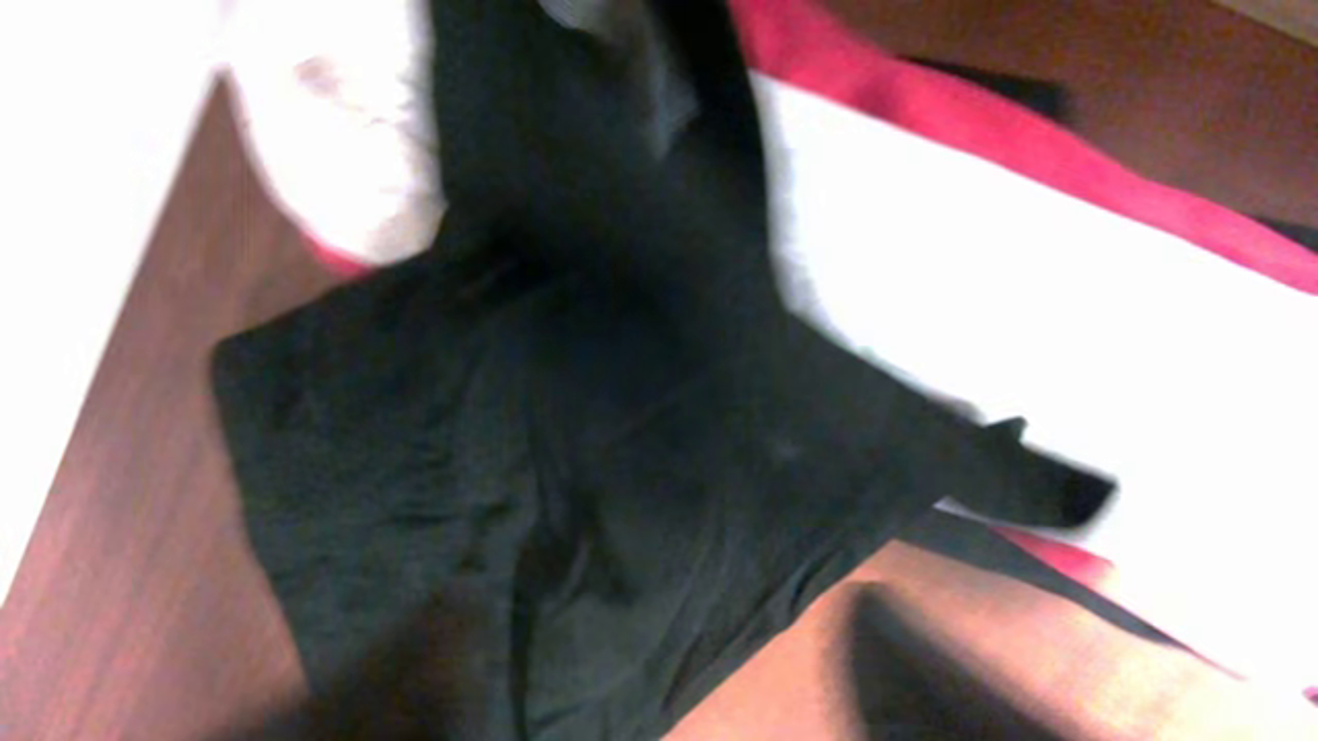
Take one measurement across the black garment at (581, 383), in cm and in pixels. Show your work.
True size ≈ 36.9 cm
Edges: (436, 94), (728, 674)
Size in the image = √((728 - 436)² + (674 - 94)²) = 649 px
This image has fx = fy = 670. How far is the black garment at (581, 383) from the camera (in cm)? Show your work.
Depth = focal length · true size / size in the image = 670 · 36.9 / 649 = 38.1 cm
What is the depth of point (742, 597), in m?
0.363
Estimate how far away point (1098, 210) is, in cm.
30.9
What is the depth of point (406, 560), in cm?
40.3
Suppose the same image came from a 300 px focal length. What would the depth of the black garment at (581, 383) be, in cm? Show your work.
Depth = focal length · true size / size in the image = 300 · 36.9 / 649 = 17.1 cm
